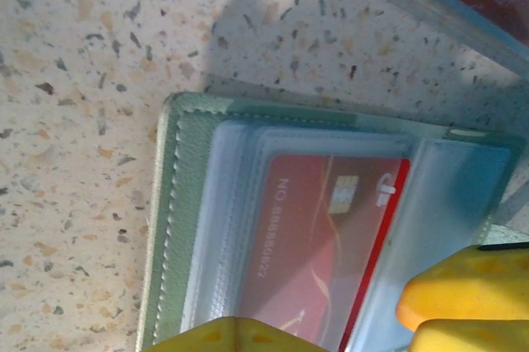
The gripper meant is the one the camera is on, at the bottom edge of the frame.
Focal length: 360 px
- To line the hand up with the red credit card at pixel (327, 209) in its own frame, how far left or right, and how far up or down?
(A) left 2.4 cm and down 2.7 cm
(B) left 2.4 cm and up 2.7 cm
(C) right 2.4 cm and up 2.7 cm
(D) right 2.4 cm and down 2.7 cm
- (C) right 2.4 cm and up 2.7 cm
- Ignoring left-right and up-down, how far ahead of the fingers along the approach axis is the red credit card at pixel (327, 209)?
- 1.9 cm
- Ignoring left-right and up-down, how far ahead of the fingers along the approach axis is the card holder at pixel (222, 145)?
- 0.8 cm
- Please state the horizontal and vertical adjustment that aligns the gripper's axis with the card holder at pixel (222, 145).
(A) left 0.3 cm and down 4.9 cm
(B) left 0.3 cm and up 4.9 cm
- (B) left 0.3 cm and up 4.9 cm
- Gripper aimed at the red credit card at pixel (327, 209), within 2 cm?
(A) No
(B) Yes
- (A) No
